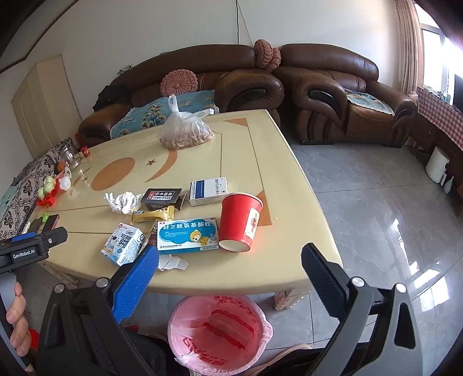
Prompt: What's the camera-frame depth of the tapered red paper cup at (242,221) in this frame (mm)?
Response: 277mm.

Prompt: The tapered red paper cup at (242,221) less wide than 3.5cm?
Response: No.

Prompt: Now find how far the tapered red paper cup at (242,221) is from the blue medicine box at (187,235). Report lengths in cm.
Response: 9.7cm.

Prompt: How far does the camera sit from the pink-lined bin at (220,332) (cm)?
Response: 52.3cm.

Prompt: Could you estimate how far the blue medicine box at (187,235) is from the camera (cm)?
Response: 29.6cm.

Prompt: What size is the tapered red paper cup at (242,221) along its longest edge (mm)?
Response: 102mm.

